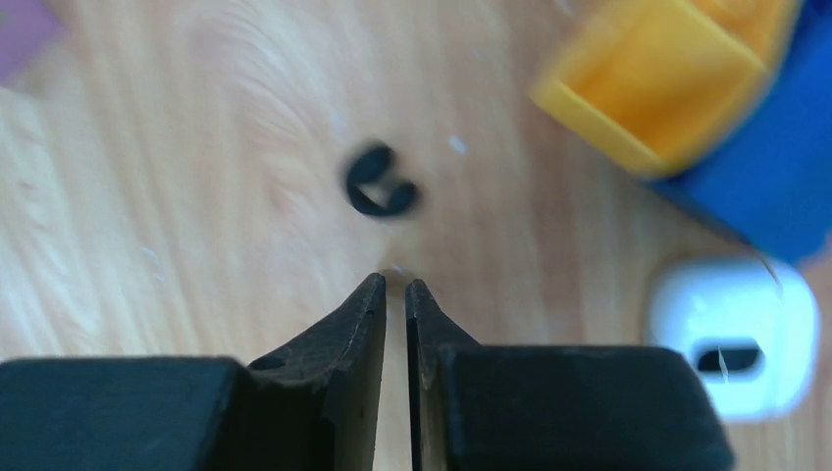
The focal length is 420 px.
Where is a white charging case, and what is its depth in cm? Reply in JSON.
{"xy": [734, 340], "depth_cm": 12.3}
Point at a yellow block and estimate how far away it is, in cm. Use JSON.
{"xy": [656, 68], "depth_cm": 8.8}
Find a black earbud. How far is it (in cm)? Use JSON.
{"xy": [380, 182], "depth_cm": 14.2}
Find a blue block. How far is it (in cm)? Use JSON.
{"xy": [775, 177], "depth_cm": 10.3}
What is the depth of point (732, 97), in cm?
8.4
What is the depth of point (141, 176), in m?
0.148
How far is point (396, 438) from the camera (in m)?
0.170
